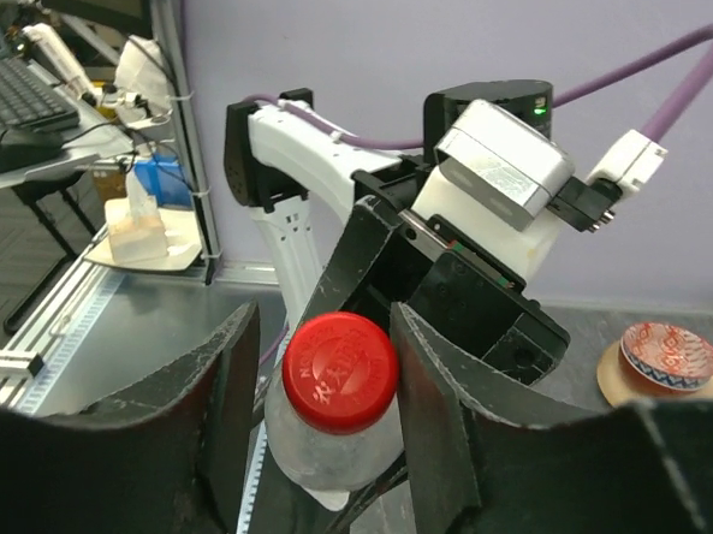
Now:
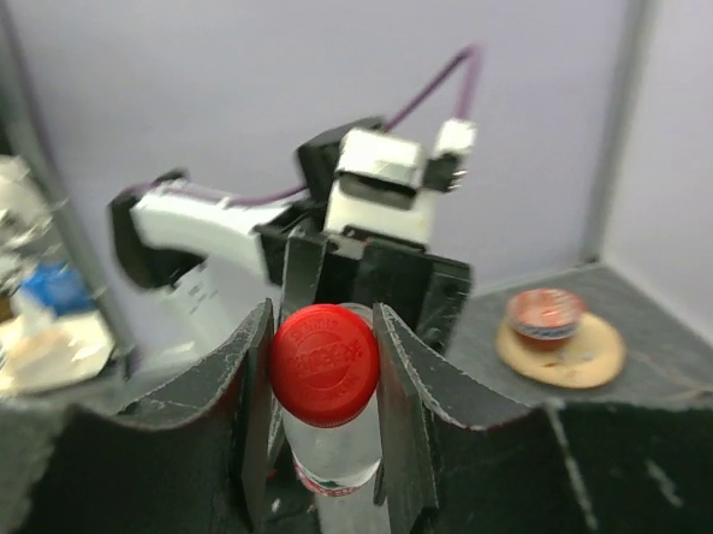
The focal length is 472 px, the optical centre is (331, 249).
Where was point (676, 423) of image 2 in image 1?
on the gripper
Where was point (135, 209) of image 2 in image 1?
[251, 118]
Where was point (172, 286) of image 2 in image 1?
[268, 209]
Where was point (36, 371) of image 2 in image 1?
[132, 250]
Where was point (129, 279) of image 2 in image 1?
[229, 189]
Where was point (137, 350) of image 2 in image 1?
[223, 258]
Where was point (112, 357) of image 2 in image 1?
[199, 258]
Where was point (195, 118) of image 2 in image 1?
[338, 36]
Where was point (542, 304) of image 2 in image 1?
[667, 344]
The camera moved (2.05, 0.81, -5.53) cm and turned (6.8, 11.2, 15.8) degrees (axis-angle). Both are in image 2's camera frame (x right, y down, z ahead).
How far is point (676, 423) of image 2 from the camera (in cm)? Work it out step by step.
In image 1: it moves with the camera, so can't triangulate
Estimated depth ≈ 3.4 cm
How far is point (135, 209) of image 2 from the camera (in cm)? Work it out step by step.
In image 1: (251, 118)
Lens distortion: small
With the camera's turn undone = (251, 118) rotated by (-6.8, -11.2, -15.8) degrees = (129, 211)
Disparity in x = 129 - 135 = -6 px, too small to triangulate
Estimated depth ≈ 49.4 cm
